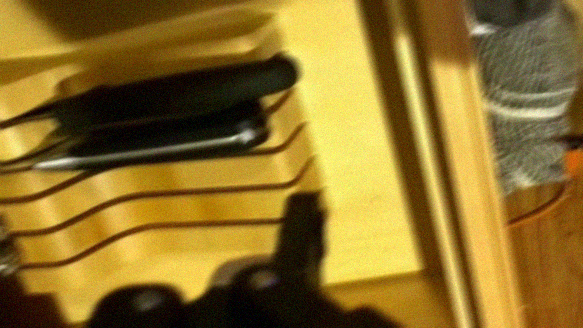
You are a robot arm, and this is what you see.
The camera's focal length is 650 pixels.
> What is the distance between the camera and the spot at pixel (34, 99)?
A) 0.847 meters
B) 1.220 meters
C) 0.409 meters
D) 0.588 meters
C) 0.409 meters
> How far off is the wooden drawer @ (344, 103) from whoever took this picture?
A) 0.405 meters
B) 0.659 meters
A) 0.405 meters
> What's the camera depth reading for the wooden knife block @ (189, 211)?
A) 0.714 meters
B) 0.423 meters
B) 0.423 meters
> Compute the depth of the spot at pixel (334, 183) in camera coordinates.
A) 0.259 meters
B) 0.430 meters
B) 0.430 meters
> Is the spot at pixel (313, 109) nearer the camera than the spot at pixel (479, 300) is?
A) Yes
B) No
B) No
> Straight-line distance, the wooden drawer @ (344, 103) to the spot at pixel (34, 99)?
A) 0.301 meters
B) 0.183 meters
B) 0.183 meters
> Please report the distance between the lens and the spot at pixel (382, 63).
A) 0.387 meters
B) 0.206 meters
A) 0.387 meters
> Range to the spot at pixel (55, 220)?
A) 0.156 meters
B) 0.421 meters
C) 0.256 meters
B) 0.421 meters
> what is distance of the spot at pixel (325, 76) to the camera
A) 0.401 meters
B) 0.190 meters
A) 0.401 meters
